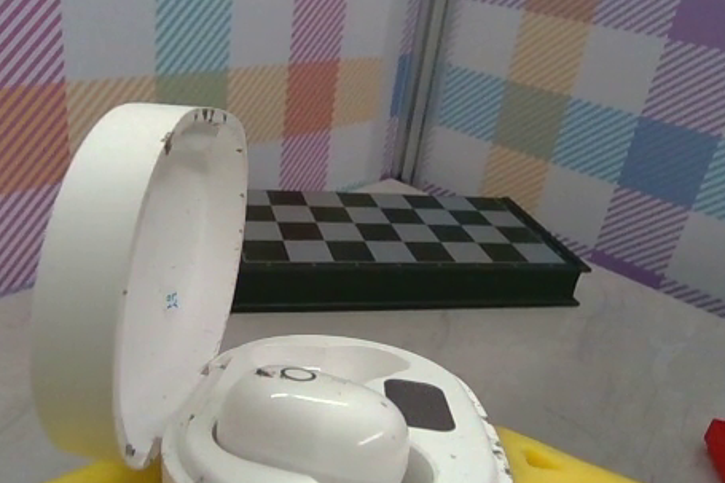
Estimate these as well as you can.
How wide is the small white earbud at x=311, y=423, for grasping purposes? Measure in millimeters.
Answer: Approx. 11 millimeters.
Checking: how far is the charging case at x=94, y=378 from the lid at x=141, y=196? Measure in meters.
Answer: Approx. 0.019 meters.
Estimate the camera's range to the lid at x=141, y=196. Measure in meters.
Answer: Approx. 0.066 meters.
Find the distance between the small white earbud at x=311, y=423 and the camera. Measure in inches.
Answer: Approx. 2.6 inches.
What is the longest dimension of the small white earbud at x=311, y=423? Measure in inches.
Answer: Approx. 0.8 inches.
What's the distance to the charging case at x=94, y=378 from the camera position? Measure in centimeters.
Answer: Approx. 6.4 centimeters.
